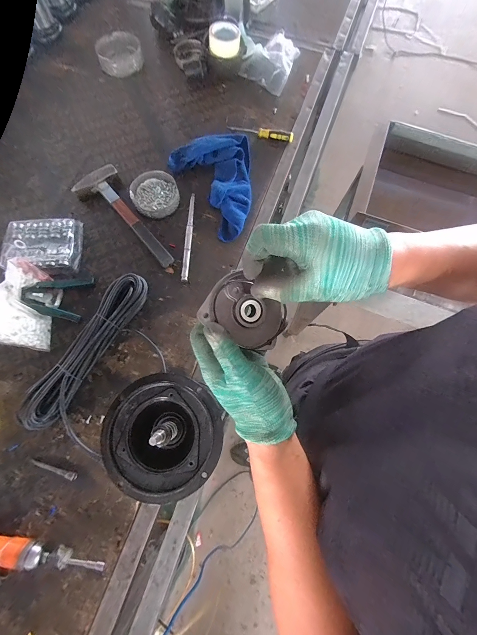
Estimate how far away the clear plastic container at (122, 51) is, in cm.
89.2
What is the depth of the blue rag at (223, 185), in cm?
75.2
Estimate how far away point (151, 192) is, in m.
0.71
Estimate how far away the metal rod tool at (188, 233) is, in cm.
70.1
